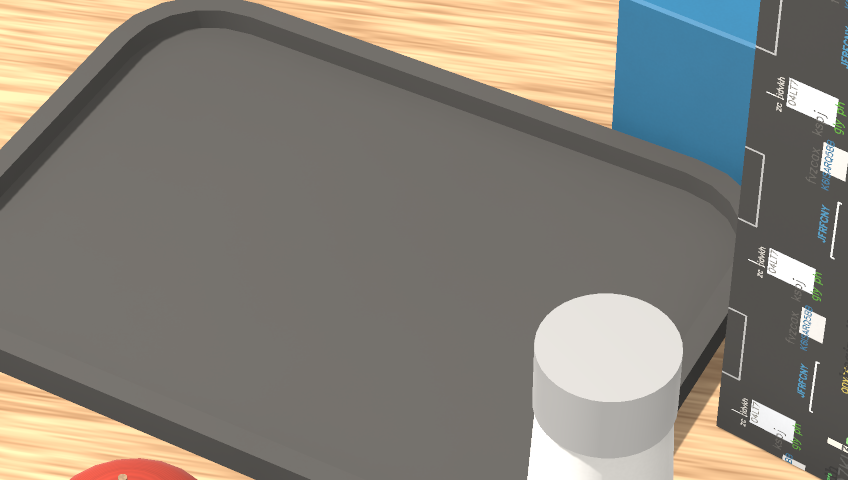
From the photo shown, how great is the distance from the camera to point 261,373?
871mm

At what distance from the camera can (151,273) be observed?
0.902 meters

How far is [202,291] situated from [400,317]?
6.4 centimetres

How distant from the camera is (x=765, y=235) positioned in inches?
31.19

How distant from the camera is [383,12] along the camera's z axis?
0.997 metres

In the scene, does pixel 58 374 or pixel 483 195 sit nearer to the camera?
pixel 58 374

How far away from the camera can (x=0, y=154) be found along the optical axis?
930 millimetres

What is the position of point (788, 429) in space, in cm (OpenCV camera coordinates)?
(10.9, 5.6, 83.7)

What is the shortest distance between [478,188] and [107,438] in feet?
0.513

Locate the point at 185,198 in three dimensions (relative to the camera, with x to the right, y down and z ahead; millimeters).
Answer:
(-79, -14, 926)

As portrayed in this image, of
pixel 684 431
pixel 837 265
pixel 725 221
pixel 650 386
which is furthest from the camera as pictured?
pixel 725 221

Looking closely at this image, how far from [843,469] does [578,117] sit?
17.0 cm

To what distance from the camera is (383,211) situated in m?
0.921

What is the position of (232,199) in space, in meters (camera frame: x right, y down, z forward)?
(-0.063, -0.013, 0.926)

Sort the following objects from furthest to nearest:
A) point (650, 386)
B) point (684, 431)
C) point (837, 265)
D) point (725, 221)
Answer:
1. point (725, 221)
2. point (684, 431)
3. point (837, 265)
4. point (650, 386)

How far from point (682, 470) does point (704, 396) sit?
0.102 feet

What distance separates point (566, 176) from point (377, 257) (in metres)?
0.073

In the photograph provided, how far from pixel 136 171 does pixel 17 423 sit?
0.369 feet

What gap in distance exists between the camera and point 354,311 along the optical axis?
0.889m

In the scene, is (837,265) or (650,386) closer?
(650,386)

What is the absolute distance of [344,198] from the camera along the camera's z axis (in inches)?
36.45

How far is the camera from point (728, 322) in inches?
32.46
